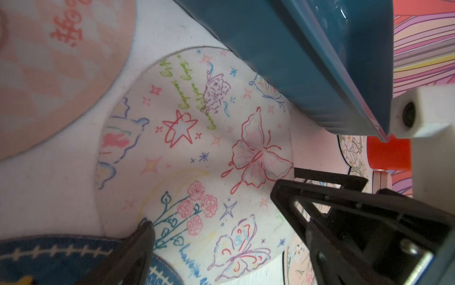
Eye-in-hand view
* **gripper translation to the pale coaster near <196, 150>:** 23 millimetres to the left; 28 millimetres up; 40 millimetres forward
